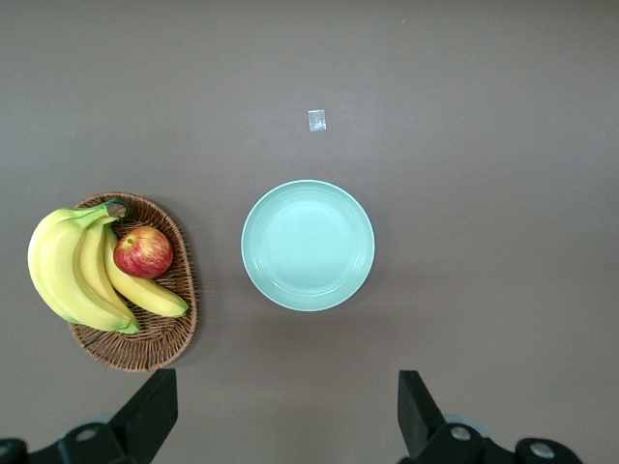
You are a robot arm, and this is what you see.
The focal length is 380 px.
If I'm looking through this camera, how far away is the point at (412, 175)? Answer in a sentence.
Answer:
The point at (412, 175) sits about 56.1cm away.
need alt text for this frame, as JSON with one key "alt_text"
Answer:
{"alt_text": "Top-down view of a wicker basket holding bananas and a red apple, beside an empty turquoise plate on a grey surface, with two dark gripper fingers at the bottom edge."}
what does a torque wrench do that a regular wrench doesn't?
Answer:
It lets you tighten a fastener to a specific torque.
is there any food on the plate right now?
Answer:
No, the plate is empty.
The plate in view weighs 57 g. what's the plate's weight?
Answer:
The plate weighs 57 g.
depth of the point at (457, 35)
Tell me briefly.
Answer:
Around 53.4cm.
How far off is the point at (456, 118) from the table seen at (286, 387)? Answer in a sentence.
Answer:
They're about 49.3cm apart.
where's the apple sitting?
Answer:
The apple is in the wicker basket, next to the bananas.
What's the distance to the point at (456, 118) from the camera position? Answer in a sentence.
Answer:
It's about 54.9cm away.
